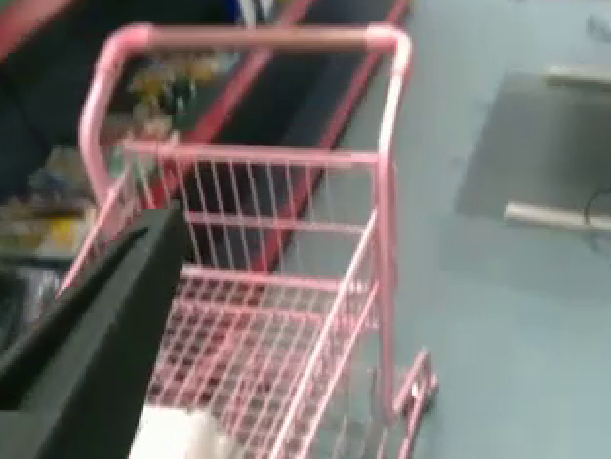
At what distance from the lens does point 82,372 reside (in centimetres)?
8.6

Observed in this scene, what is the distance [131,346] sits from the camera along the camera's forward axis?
0.332 ft

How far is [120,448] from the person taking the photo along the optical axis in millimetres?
96

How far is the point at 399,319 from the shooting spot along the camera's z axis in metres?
1.535

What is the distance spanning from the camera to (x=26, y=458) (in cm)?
7.4

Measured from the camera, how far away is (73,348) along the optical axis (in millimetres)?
90

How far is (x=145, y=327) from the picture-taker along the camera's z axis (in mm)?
107

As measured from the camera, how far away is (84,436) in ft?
0.280
